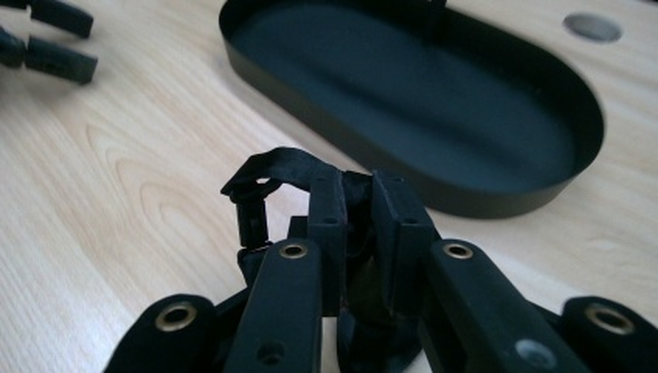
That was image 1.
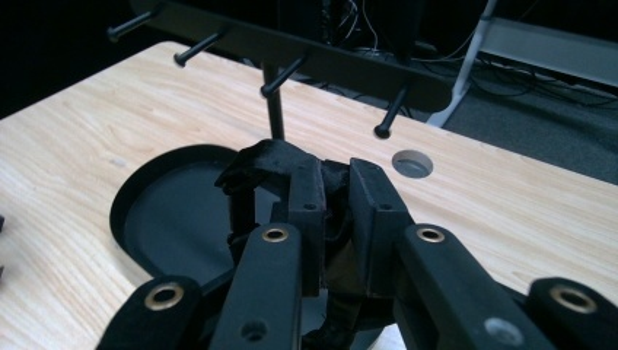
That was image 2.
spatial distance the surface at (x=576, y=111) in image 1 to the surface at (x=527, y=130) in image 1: 3.1 cm
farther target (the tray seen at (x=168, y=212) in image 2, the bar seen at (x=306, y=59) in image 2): the tray
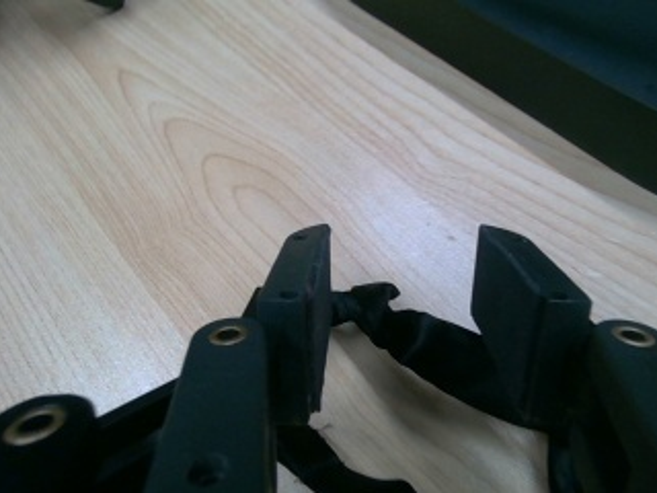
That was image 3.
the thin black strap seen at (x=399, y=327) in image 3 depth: 10.9 cm
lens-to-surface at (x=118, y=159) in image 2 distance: 40.5 cm
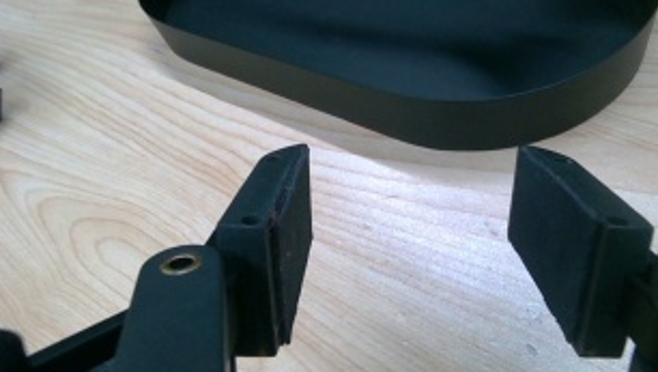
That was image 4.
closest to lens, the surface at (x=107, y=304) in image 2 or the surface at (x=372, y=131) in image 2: the surface at (x=107, y=304) in image 2
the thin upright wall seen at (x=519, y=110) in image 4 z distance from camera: 16.2 cm
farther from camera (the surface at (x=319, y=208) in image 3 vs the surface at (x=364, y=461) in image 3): the surface at (x=319, y=208) in image 3
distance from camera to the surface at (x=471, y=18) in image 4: 22.6 cm
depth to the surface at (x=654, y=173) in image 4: 15.6 cm
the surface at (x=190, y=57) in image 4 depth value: 27.1 cm
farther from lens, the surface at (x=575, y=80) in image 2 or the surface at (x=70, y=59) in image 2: the surface at (x=575, y=80) in image 2
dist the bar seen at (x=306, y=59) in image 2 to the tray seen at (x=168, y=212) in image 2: 23.9 cm
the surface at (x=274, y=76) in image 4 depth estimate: 22.2 cm
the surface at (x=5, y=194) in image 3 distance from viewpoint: 18.5 cm
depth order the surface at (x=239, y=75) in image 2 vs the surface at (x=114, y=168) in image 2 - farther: the surface at (x=239, y=75) in image 2
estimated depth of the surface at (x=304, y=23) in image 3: 21.7 cm
